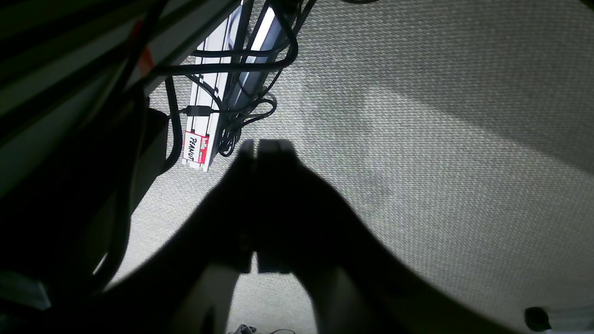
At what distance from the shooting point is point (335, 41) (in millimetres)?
496

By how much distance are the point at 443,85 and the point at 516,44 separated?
0.352 ft

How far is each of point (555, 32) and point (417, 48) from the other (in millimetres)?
187

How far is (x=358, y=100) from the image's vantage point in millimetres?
555

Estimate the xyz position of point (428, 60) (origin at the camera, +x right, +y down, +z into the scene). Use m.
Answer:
(0.203, -0.165, 0.509)

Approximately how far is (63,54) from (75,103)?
1.9 centimetres

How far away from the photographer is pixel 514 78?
0.518m

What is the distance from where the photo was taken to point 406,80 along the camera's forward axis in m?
0.530

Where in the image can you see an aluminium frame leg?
[216,116]

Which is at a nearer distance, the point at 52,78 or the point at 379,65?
the point at 52,78

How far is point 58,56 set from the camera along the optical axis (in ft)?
0.364

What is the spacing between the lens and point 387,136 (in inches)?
23.46

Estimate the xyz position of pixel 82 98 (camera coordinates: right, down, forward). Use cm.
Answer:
(-8.9, -2.9, 12.3)

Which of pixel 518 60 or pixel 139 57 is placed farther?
pixel 518 60

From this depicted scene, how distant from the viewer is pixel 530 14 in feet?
1.520

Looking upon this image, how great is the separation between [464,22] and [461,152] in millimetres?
236

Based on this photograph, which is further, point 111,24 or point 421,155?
point 421,155

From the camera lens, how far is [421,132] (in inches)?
23.10
